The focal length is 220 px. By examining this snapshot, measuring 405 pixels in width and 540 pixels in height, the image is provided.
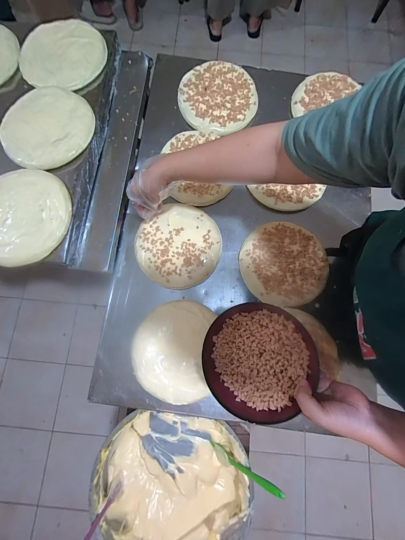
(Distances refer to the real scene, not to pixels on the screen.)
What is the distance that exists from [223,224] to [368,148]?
0.355m

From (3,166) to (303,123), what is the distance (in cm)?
57.8

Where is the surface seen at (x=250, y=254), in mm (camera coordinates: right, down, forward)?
(110, -36, 515)

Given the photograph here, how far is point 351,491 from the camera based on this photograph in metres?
1.080

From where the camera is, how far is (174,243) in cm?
51.2

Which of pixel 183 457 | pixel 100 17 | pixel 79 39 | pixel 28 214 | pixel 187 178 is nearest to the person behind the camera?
pixel 187 178

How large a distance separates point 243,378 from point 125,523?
577 mm

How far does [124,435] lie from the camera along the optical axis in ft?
2.052

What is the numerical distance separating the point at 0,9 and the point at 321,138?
161.4cm

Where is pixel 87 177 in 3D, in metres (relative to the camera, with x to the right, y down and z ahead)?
(-0.247, -0.199, 0.480)

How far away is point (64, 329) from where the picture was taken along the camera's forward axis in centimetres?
116.8

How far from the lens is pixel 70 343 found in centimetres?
114.6

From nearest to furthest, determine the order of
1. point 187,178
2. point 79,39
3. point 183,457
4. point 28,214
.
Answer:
point 187,178, point 28,214, point 79,39, point 183,457

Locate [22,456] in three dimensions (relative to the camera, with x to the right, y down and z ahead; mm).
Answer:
(-828, 858, 1030)

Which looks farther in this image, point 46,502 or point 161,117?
point 46,502

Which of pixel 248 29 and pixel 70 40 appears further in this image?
pixel 248 29

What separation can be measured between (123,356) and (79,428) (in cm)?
91.3

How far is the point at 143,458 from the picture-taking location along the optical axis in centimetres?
64.0

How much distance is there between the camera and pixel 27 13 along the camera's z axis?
138.0 centimetres

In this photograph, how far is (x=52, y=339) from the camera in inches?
45.43

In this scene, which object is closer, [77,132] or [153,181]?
[153,181]

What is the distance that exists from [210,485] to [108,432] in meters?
0.691

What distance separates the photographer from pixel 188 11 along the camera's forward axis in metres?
1.507
